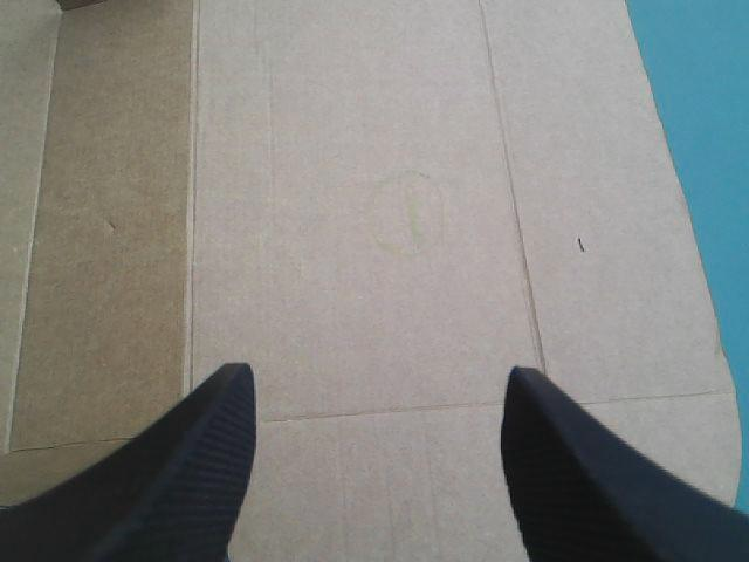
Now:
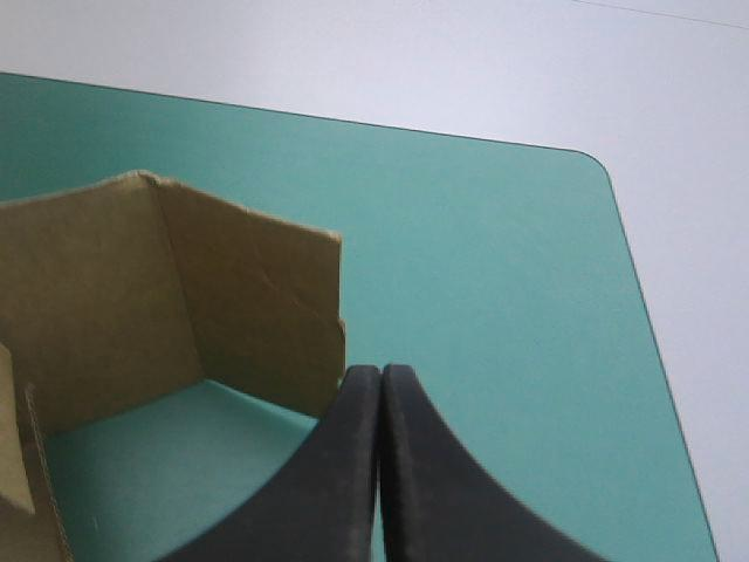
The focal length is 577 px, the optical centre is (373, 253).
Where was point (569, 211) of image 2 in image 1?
out of view
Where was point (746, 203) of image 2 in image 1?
out of view
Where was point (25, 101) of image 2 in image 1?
out of view
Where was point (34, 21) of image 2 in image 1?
out of view
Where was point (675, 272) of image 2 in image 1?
out of view
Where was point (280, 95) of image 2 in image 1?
out of view
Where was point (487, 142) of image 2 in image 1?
out of view
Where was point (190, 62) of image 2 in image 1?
out of view
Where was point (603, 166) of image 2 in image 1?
out of view
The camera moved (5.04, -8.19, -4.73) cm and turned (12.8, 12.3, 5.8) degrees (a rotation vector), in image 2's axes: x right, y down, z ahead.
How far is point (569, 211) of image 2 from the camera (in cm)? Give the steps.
Match in image 1: out of view, so can't triangulate
Depth by eye ≈ 54.7 cm
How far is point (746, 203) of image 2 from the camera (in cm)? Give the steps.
Match in image 1: out of view, so can't triangulate
Depth by eye ≈ 58.6 cm
